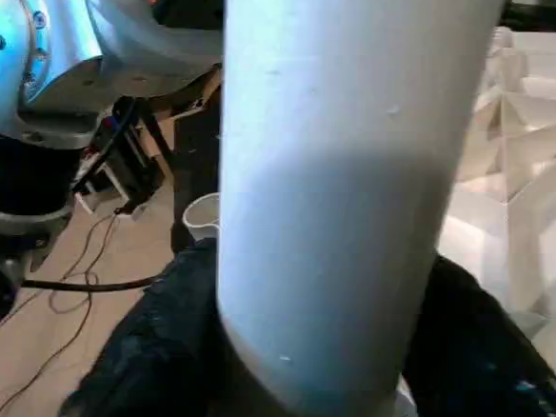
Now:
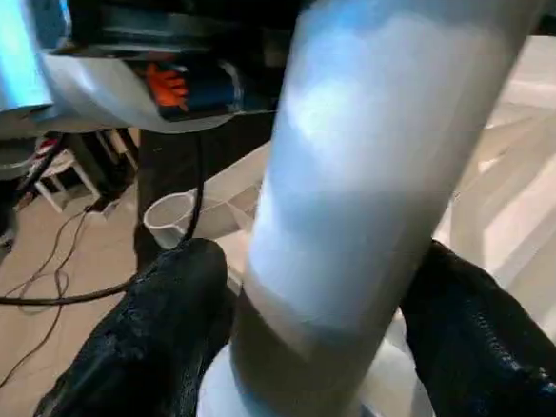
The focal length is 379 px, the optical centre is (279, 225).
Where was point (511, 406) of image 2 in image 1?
on the gripper
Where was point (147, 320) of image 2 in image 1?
on the gripper
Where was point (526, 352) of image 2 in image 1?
on the gripper
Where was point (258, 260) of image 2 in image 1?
moved
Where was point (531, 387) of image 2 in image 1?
on the gripper
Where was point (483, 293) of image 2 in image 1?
on the gripper
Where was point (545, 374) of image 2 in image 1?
on the gripper
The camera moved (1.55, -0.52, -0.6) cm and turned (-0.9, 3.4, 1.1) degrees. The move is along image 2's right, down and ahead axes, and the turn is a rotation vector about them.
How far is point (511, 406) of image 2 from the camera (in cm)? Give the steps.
Match in image 1: it moves with the camera, so can't triangulate
Depth: about 6.1 cm
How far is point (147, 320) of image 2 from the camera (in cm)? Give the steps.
Match in image 1: it moves with the camera, so can't triangulate
Depth: about 6.6 cm
